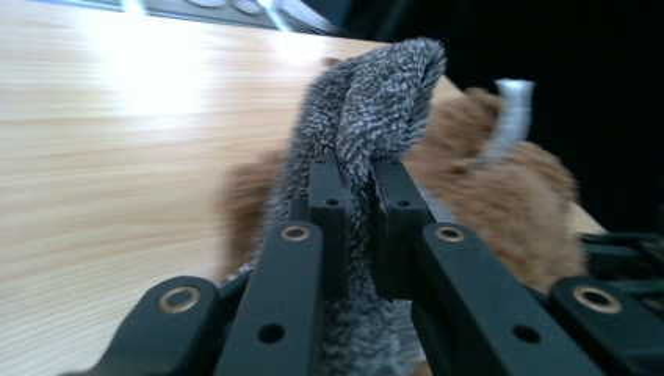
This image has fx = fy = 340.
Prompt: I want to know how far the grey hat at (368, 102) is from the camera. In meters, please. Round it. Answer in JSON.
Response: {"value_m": 0.11}

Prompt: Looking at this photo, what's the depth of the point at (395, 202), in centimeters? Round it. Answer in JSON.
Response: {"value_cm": 8}

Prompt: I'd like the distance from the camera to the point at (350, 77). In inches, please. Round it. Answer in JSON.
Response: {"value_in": 5}

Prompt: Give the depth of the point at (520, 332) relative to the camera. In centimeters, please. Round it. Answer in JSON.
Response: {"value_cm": 5}

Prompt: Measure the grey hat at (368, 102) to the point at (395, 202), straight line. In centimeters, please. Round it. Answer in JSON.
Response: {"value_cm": 4}

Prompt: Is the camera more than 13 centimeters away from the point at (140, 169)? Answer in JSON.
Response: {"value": true}

